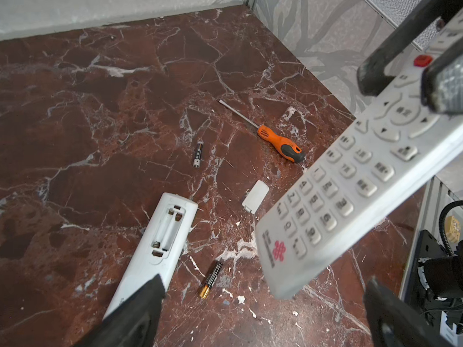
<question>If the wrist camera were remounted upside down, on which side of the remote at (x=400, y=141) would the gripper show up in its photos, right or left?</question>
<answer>right</answer>
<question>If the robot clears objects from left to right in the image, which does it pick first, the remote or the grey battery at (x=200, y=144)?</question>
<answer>the grey battery</answer>
